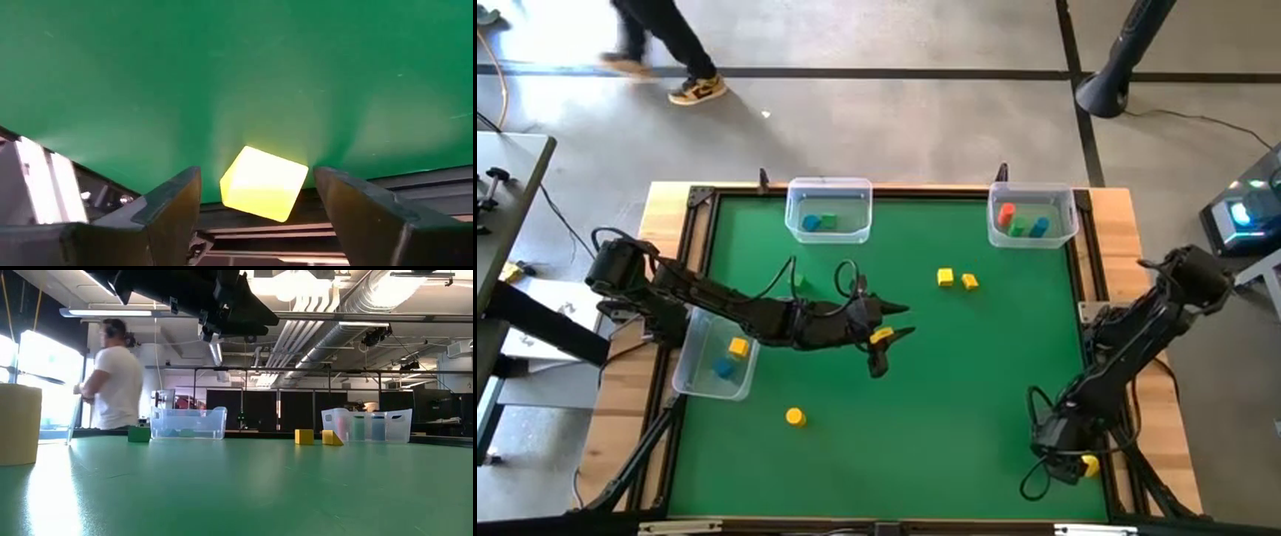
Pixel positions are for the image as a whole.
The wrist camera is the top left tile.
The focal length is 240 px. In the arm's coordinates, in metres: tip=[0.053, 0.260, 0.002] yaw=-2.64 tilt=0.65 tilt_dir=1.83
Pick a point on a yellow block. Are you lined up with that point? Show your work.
Yellow block: pixel (264, 183)
Going straight down, the gripper lands at: (265, 175)
Gap right in the picture ≈ -0.001 m
Gap up in the picture ≈ 0.005 m (measured in the arm's xy plane; from this camera angle, the point appears below the landing spot)
Picture right, in the arm's axes = (cos(yaw), sin(yaw)) = (cos(-2.64), sin(-2.64)) = (-0.877, -0.481)
Picture up, in the arm's axes = (-sin(yaw), cos(yaw)) = (0.481, -0.877)
Move = gap right × picture right + gap up × picture up = -0.001 × (-0.877, -0.481) + 0.005 × (0.481, -0.877) = (0.003, -0.004) m
Target = tip + move = (0.053, 0.260) + (0.003, -0.004) = (0.056, 0.256) m
Length of the move = √(0.003² + (-0.004)²) = 0.005 m
Lined up (within 0.02 m)? 0.005 < 0.02, so yes
